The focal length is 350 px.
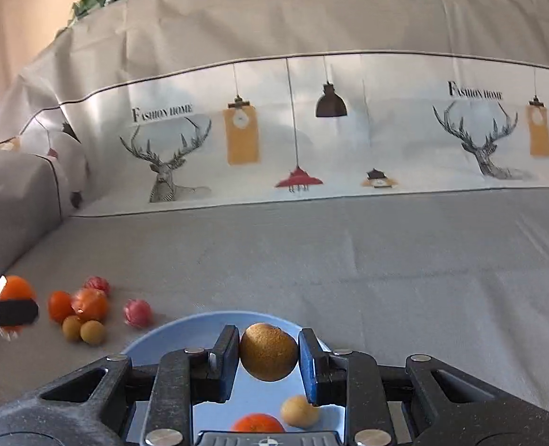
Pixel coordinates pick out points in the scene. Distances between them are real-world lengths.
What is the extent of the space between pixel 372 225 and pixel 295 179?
0.644 ft

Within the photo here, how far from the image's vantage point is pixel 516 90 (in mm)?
554

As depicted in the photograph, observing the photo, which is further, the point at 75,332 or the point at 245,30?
the point at 245,30

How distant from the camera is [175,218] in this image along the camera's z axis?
1.824 feet

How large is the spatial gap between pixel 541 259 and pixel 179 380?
44.8cm

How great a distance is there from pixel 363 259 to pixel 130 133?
1.708 ft

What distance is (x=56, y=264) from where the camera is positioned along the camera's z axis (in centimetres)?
46.6

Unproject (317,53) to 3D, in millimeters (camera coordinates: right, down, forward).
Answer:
(79, -311, 593)

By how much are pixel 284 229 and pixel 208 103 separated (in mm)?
312

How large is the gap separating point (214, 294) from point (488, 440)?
0.35 metres

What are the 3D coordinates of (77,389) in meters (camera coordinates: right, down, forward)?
(-0.048, 0.040, 0.070)

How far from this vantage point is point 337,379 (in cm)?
9.2

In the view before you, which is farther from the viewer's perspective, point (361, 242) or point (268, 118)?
point (268, 118)

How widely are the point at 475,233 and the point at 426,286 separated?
139mm

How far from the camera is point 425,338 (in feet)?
0.94

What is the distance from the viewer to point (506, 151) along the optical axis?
1.921 feet

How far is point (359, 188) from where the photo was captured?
568mm

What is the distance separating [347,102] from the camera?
60.9 centimetres

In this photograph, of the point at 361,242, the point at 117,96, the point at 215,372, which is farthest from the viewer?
the point at 117,96

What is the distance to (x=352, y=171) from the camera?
0.61 metres

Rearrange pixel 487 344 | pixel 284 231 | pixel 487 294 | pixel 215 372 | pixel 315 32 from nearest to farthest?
pixel 215 372 → pixel 487 344 → pixel 487 294 → pixel 284 231 → pixel 315 32

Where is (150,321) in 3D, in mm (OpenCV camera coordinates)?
(-131, 103, 349)

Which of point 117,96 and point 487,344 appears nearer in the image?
point 487,344
